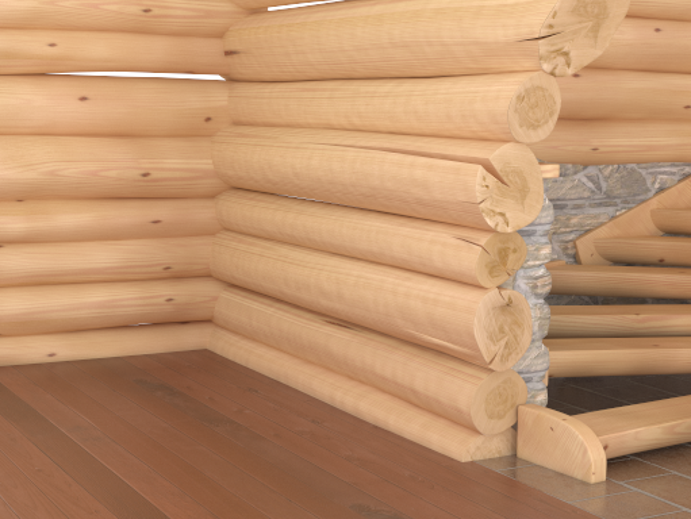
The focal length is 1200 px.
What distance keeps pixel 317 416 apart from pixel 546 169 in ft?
6.45

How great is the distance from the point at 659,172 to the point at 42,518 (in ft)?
16.9

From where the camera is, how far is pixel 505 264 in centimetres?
619

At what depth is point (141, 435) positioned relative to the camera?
6.49m

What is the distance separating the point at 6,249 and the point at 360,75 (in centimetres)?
271

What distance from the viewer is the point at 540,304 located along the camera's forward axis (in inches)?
253

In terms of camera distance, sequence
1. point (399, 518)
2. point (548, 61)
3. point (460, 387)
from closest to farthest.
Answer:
1. point (399, 518)
2. point (548, 61)
3. point (460, 387)

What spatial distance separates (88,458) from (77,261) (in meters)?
2.44

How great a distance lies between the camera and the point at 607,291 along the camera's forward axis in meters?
7.88

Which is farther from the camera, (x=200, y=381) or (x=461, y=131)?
(x=200, y=381)

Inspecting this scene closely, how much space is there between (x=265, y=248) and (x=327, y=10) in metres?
1.69

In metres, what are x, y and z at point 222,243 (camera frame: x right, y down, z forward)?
(-0.89, -0.11, 8.63)

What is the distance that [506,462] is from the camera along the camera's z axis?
20.5 feet

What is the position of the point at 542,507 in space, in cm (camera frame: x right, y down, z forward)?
(88, 111, 560)

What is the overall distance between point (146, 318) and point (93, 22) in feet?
6.98

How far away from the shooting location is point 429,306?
6.41 meters

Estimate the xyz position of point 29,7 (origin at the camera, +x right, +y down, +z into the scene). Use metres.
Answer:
(-2.10, -1.67, 7.74)

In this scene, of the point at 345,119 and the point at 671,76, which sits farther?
the point at 671,76

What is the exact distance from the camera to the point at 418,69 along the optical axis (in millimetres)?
6716

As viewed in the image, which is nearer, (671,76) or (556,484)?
(556,484)

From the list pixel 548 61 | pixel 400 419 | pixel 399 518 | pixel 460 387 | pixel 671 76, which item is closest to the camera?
pixel 399 518

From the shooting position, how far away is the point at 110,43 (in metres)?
8.16

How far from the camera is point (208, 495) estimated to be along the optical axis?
5.57 meters
